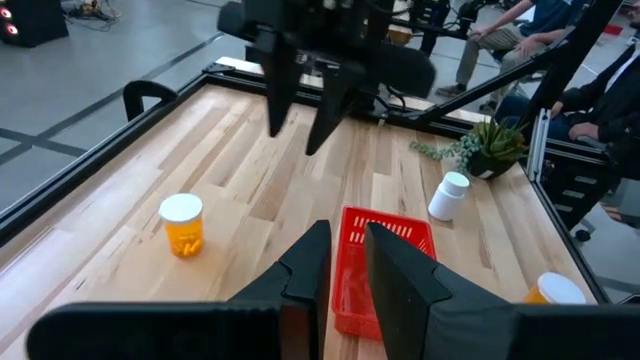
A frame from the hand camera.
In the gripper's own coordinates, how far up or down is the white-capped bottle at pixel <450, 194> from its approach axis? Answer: Down by 0.125 m
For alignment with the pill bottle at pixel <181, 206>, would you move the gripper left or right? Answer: Left
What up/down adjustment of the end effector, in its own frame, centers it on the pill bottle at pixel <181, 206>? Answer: Down by 0.091 m
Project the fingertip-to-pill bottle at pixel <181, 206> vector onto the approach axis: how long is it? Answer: 0.229 m
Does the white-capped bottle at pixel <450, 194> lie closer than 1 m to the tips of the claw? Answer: Yes
